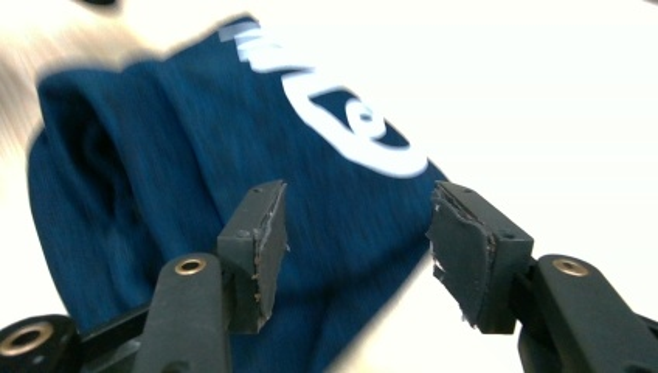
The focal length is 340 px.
What's the depth to the blurred cloth at (193, 156)? No need to be exact. -> 19cm
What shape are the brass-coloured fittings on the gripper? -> They are round, like small rings.
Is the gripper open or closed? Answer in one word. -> Open
how far away is the spot at (606, 193) from the spot at (196, 205)
No need to be exact. -> 23cm
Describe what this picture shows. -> A black two-fingered gripper is held over a dark blue piece of fabric with a white printed design, lying on a pale surface.
what is distance between the spot at (126, 223) and the blurred cloth at (193, 156)
No need to be exact. -> 5cm
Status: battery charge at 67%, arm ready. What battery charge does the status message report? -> The battery charge is reported as 67%.
Find the depth of the spot at (609, 277). No need to be exact. -> 17cm
